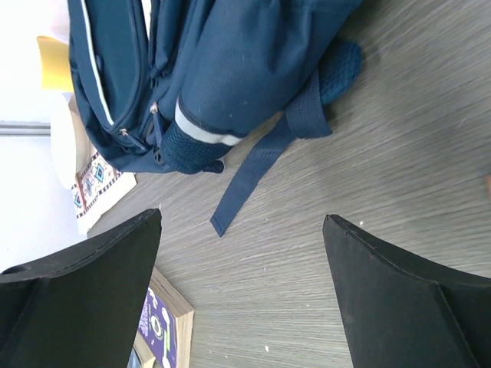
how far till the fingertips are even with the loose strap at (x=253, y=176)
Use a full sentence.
Only counting the approach direction, the loose strap at (x=253, y=176) is forward of the fingertip plane by 4.1 inches.
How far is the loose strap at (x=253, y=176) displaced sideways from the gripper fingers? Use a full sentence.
The horizontal offset in the image from the tool tip to the loose strap at (x=253, y=176) is 0.3 inches to the right.
